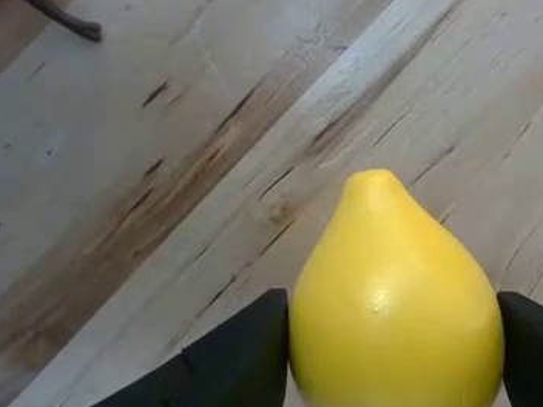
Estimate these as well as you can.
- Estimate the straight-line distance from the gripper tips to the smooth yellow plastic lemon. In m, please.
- 0.026 meters
